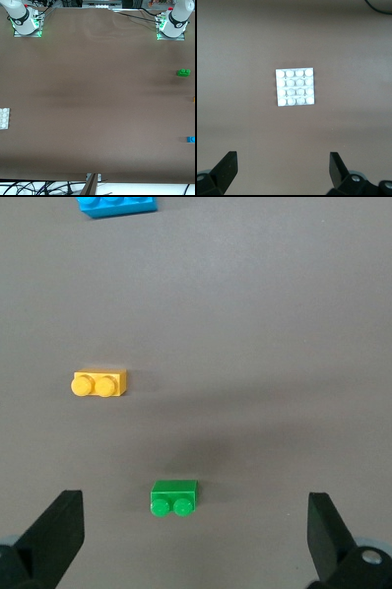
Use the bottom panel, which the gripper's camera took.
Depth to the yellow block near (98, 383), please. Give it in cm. 50.5 cm
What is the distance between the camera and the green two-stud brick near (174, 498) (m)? 0.533 m
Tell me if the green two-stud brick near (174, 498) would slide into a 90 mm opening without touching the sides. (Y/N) Y
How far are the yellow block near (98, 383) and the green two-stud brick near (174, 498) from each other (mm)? 191 mm
